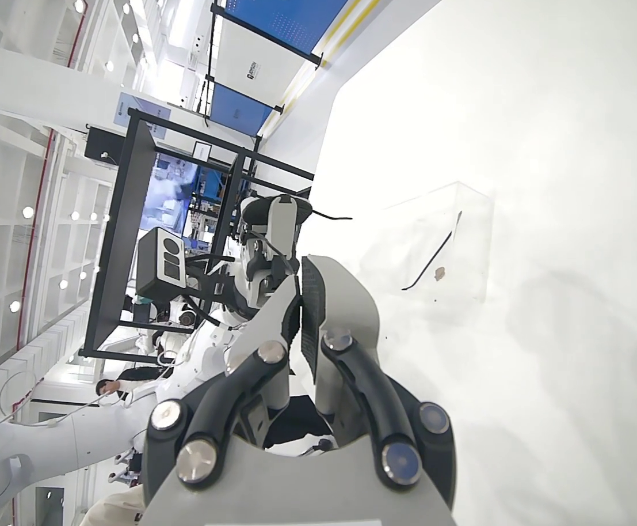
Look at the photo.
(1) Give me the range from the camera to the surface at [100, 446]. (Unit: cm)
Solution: 41.3
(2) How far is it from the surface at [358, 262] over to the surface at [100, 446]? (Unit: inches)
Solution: 19.3
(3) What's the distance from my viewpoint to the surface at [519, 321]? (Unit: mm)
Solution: 206
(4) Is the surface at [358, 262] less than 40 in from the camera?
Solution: Yes.
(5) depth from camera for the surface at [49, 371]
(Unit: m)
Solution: 3.167
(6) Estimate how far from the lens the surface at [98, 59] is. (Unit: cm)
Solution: 283.6
